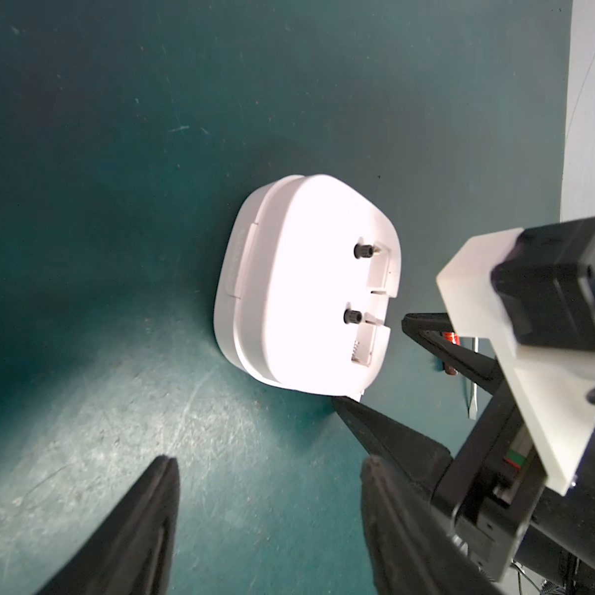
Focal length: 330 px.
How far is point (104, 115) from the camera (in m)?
0.110
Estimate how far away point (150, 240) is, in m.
0.123
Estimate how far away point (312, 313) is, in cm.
13.9
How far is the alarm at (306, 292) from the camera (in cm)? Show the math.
Physical span ≈ 8.3 cm
Endpoints: (289, 388), (329, 175)
Span in the image = √((329 − 289)² + (388 − 175)²) = 217 px
Depth = focal length × physical span / span in the image = 330 × 8.3 / 217 = 12.6 cm
